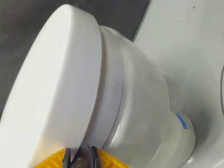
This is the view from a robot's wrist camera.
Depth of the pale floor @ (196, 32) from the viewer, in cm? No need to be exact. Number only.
58

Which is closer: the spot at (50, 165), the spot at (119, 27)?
spot at (50, 165)

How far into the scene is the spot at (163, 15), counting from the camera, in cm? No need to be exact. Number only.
73

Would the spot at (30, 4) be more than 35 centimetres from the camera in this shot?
Yes.

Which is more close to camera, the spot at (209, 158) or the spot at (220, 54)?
spot at (209, 158)

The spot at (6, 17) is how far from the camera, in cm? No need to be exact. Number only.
53

